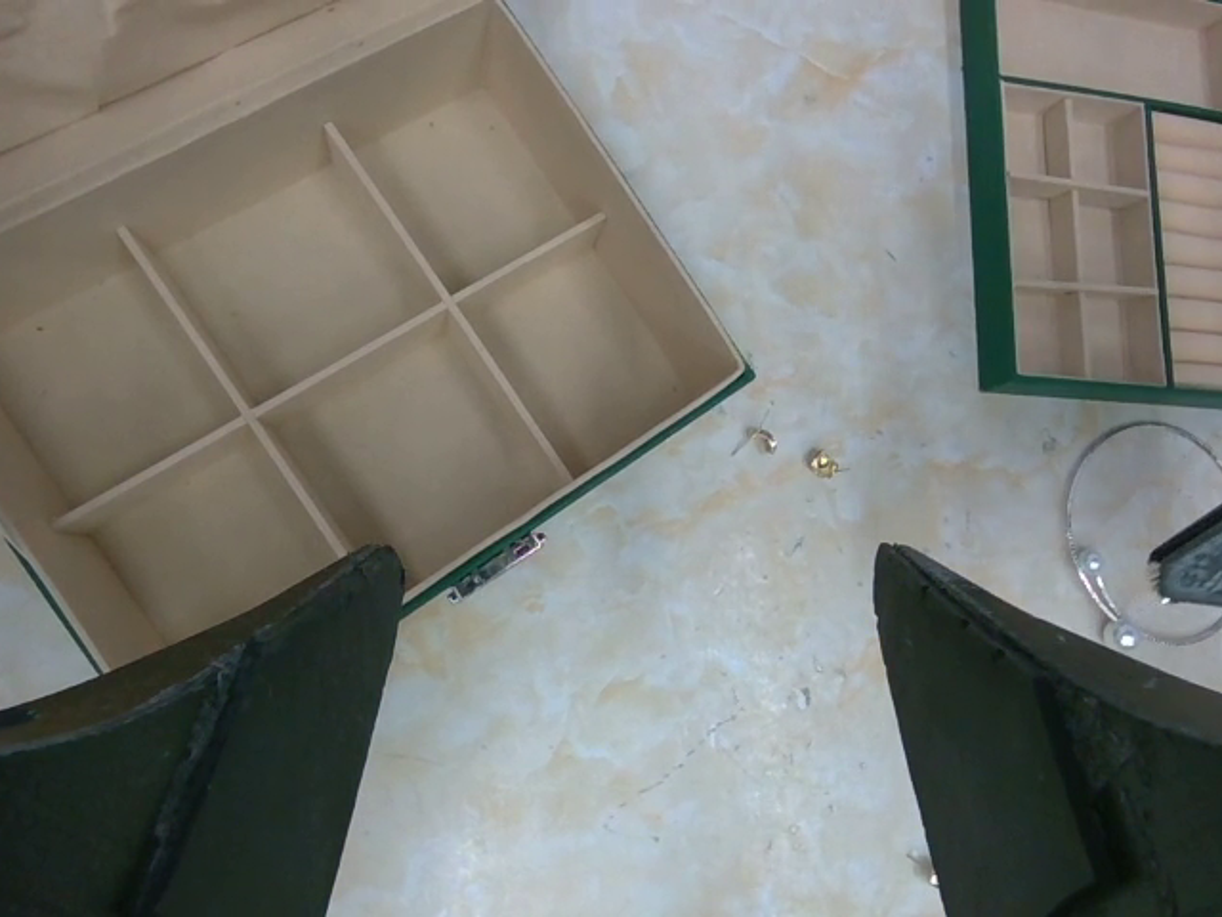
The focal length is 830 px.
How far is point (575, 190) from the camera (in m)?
0.33
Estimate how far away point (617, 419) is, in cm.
34.3
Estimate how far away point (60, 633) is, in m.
0.29
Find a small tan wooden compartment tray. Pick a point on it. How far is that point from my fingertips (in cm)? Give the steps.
Where the fingertips would meet: pixel (634, 566), depth ~ 14.9 cm
Small tan wooden compartment tray: pixel (314, 344), depth ~ 31.8 cm
Forward = object depth - fingertip depth = 31.8 - 14.9 = 16.9 cm
Right of the fingertips ~ -12.4 cm
Down from the fingertips ~ -6.3 cm
Total distance = sqrt(forward**2 + right**2 + down**2) = sqrt(16.9**2 + (-12.4)**2 + (-6.3)**2) = 21.9 cm
